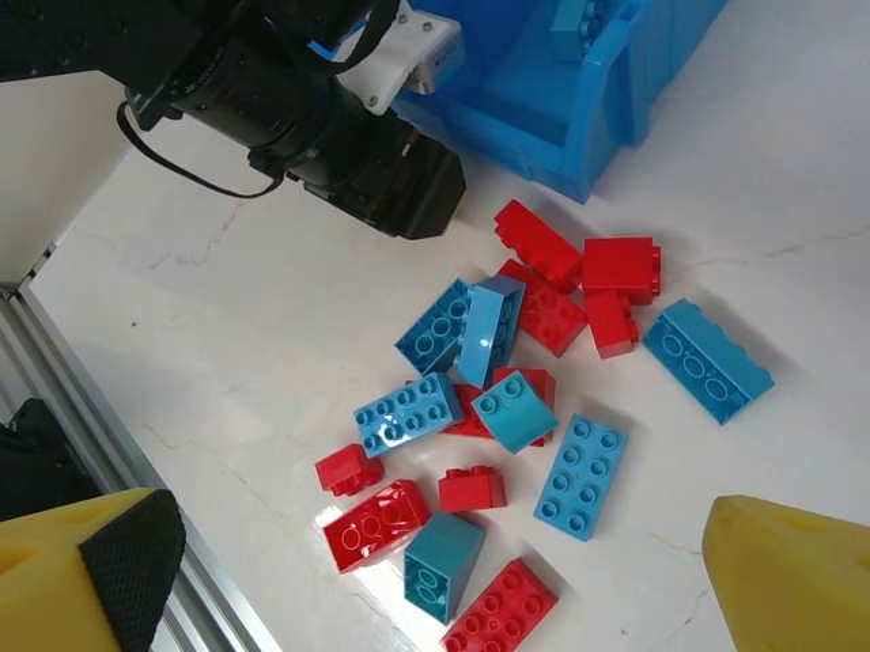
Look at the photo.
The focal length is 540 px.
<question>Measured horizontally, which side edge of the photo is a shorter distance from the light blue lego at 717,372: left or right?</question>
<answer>Right</answer>
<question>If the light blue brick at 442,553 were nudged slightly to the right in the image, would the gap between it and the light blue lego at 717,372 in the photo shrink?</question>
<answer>Yes</answer>
